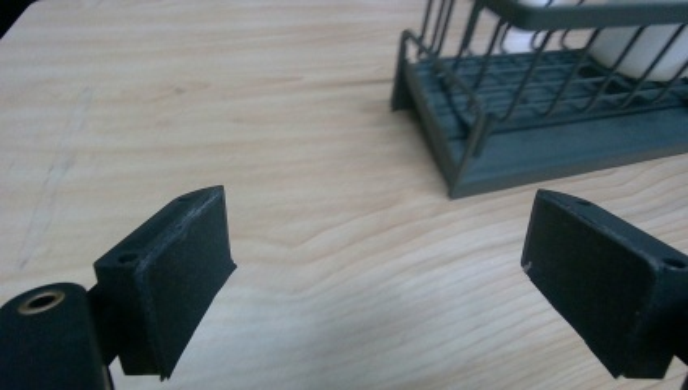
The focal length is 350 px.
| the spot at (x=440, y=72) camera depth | 224 millimeters |
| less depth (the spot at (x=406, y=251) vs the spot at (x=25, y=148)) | the spot at (x=406, y=251) |
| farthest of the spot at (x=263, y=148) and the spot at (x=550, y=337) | the spot at (x=263, y=148) |
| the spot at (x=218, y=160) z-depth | 213 millimeters |
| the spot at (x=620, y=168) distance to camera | 236 millimeters |
